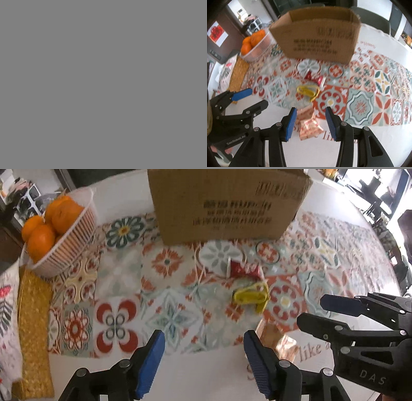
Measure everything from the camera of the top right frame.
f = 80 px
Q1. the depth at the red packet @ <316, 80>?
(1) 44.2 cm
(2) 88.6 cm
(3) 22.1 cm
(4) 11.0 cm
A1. 3

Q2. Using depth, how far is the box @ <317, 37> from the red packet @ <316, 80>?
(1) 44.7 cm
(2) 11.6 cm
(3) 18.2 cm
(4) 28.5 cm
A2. 2

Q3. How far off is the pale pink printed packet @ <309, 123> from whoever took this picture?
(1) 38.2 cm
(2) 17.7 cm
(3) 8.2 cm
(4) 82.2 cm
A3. 2

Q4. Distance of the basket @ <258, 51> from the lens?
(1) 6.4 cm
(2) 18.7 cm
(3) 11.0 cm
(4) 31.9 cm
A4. 4

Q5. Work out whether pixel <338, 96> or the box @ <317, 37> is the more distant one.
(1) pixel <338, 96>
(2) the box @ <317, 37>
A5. 1

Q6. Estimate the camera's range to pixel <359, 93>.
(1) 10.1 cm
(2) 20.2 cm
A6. 2

